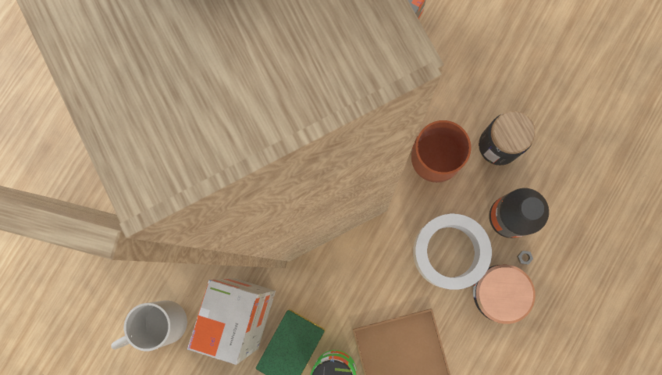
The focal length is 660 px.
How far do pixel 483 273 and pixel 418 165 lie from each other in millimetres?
180

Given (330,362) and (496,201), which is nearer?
(330,362)

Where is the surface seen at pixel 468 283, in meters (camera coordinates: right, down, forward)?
(0.197, 0.138, 0.939)

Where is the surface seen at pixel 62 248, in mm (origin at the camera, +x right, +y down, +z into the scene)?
(-418, 95, 1022)

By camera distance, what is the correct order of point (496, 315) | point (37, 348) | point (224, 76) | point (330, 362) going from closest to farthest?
1. point (224, 76)
2. point (330, 362)
3. point (496, 315)
4. point (37, 348)

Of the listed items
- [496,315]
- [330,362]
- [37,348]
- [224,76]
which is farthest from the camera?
[37,348]

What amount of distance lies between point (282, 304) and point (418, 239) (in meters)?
0.229

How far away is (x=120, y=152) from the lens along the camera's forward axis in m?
0.313

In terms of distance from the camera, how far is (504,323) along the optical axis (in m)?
0.945

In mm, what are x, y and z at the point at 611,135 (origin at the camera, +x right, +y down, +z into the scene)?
(430, -79, 1004)

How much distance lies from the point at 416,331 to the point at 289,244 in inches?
13.25

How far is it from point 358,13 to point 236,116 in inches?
3.02

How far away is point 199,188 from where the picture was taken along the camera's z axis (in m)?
0.309

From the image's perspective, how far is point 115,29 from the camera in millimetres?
321

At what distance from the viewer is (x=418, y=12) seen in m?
0.986

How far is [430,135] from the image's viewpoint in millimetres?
1013

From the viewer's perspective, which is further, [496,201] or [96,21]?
[496,201]

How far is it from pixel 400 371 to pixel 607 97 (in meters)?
0.526

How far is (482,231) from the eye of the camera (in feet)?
3.107

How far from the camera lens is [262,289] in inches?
37.05

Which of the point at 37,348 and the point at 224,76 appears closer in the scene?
the point at 224,76

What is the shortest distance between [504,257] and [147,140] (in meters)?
0.770

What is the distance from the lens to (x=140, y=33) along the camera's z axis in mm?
321
